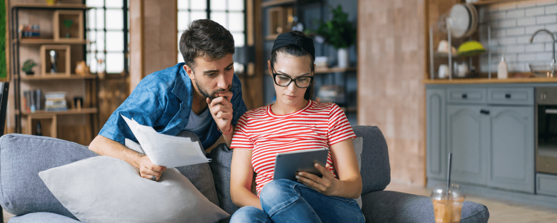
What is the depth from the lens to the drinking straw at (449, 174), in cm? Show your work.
Edges: (450, 152), (448, 190)
True size parallel to the image plane: about 10.6 cm
Size in pixels = sqrt((450 - 448)^2 + (190 - 152)^2) = 38 px
Focal length: about 460 px
Distance from the camera = focal length * true size / size in pixels = 460 * 10.6 / 38 = 128.3 cm
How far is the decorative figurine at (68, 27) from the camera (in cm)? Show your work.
Edges: (68, 19), (68, 38)
True size parallel to the image plane: about 25.2 cm
Size in pixels = 38 - 19 = 19 px
Distance from the camera = focal length * true size / size in pixels = 460 * 25.2 / 19 = 610.1 cm
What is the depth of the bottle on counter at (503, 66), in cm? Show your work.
Edges: (502, 53), (502, 79)
True size parallel to the image plane: about 21.4 cm
Size in pixels = 79 - 53 = 26 px
Distance from the camera = focal length * true size / size in pixels = 460 * 21.4 / 26 = 378.6 cm
